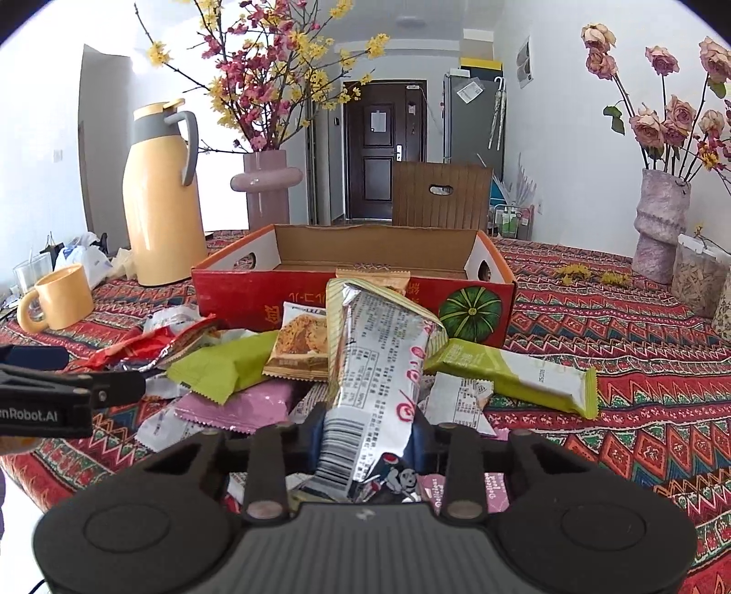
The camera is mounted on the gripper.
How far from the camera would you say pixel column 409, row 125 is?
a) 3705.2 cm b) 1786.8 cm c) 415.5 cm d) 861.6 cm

c)

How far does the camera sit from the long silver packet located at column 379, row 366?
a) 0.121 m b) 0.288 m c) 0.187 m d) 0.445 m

a)

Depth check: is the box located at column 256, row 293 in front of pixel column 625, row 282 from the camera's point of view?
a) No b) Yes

b)

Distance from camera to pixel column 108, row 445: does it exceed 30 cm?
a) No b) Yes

a)

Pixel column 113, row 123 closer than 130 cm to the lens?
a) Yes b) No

b)

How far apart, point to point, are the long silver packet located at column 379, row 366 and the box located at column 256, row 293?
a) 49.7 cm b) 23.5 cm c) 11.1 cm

b)

